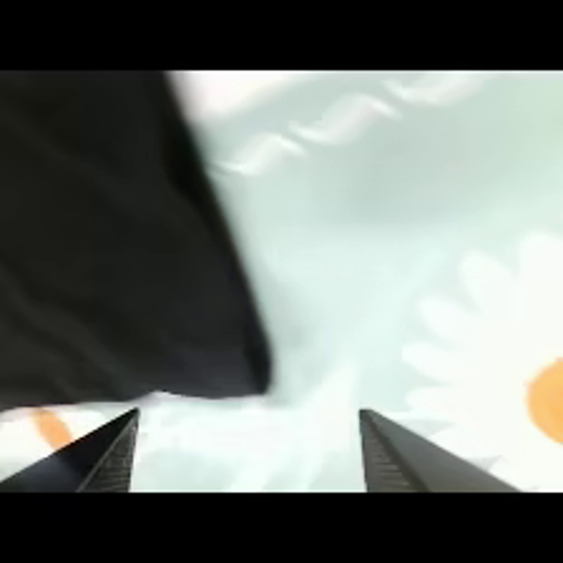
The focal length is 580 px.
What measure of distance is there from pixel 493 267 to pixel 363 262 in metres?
0.047

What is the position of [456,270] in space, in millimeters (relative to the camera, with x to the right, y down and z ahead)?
(76, -15, 206)

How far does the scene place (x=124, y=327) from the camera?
0.316 meters

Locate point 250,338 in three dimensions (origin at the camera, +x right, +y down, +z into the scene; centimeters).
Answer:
(0.3, 1.2, 27.2)

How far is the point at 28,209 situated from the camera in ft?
1.005

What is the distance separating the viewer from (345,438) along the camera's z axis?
27.2 centimetres

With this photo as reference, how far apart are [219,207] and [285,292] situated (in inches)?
1.82

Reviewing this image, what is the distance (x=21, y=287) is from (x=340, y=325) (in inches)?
7.81

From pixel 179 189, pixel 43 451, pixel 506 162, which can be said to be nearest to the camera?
pixel 506 162

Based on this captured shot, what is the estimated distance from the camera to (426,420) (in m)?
0.243

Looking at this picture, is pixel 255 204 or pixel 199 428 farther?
pixel 199 428

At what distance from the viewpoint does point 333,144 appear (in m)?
0.207

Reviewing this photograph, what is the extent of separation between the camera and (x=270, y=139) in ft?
0.719

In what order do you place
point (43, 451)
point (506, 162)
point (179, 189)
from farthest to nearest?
point (43, 451), point (179, 189), point (506, 162)

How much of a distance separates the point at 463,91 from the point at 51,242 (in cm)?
21.9

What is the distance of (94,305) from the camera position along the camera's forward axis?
319 mm

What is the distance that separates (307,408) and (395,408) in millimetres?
44

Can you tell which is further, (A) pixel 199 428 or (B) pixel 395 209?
(A) pixel 199 428

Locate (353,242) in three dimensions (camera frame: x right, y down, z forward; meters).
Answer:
(0.042, -0.027, 0.221)

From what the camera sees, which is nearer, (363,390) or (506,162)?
(506,162)

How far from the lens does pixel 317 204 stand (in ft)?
0.728

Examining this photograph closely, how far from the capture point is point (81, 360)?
0.350m
